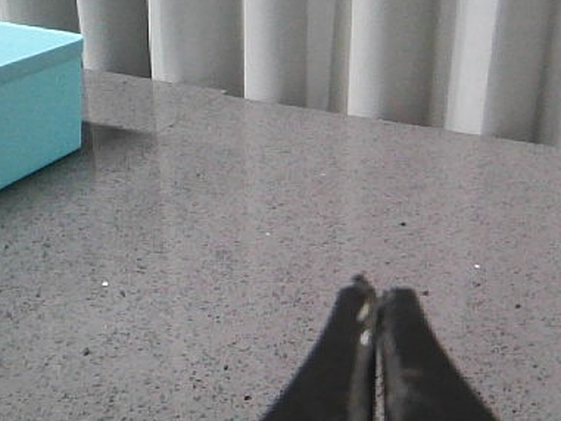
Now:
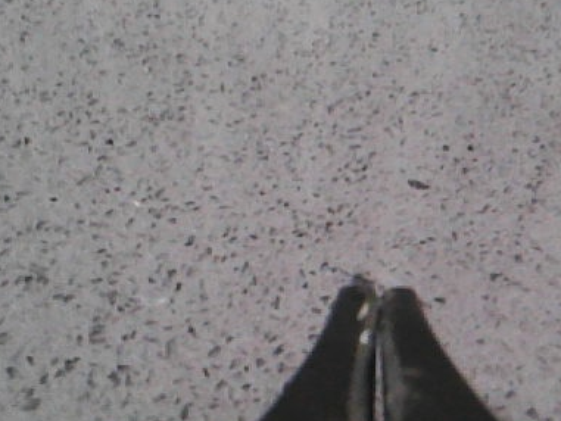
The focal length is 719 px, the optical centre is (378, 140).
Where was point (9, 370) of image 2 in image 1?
out of view
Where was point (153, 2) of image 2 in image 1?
out of view
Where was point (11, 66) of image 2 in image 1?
out of view
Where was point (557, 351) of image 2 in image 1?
out of view
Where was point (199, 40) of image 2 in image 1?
out of view
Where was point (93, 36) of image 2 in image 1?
out of view
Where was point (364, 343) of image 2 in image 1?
on the gripper
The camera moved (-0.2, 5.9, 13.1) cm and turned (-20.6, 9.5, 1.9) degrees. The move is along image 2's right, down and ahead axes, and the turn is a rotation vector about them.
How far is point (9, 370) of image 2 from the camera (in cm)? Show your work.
Match in image 1: out of view, so can't triangulate
Depth ≈ 14.9 cm
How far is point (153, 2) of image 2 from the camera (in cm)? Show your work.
Match in image 1: out of view, so can't triangulate
Depth ≈ 25.1 cm
